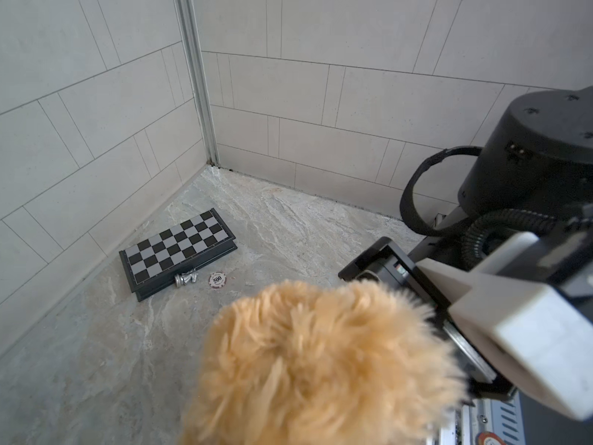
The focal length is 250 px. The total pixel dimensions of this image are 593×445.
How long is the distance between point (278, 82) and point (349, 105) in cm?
19.5

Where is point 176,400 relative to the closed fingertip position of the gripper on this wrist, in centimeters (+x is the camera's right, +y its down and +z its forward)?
(-19.0, 22.7, 29.3)

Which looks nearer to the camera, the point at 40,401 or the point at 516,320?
the point at 516,320

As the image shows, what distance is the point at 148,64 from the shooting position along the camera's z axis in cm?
57.3

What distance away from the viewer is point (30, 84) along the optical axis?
0.38m

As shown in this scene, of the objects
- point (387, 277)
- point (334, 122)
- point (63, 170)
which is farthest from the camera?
point (334, 122)

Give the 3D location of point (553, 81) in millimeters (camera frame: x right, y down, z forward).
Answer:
(448, -231, 527)

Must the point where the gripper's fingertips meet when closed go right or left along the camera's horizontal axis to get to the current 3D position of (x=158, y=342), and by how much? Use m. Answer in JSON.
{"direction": "left", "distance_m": 0.256}

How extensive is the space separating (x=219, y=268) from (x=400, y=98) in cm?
55.1

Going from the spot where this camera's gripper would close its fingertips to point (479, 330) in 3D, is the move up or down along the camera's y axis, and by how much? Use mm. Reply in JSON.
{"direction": "up", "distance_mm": 22}

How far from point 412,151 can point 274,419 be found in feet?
2.31

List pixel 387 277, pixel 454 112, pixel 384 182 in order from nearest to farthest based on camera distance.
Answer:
pixel 387 277, pixel 454 112, pixel 384 182

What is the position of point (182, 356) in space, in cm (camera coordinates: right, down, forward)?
(-21.5, 23.6, 43.1)

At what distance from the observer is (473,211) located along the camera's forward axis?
0.624 feet

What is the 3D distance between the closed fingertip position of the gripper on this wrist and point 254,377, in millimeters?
21

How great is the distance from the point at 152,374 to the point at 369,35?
75.5cm

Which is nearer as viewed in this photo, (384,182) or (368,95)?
(368,95)

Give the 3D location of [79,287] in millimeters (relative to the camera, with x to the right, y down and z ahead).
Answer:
(-499, 140, 499)

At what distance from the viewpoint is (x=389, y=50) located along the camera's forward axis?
1.862 ft

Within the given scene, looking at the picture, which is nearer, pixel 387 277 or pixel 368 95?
pixel 387 277

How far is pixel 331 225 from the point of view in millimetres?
696

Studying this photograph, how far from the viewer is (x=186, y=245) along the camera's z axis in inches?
22.03

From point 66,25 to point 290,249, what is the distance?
1.952ft

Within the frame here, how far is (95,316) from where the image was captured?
459 millimetres

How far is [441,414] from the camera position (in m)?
0.07

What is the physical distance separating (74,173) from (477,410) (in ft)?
2.79

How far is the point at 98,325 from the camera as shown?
1.474 ft
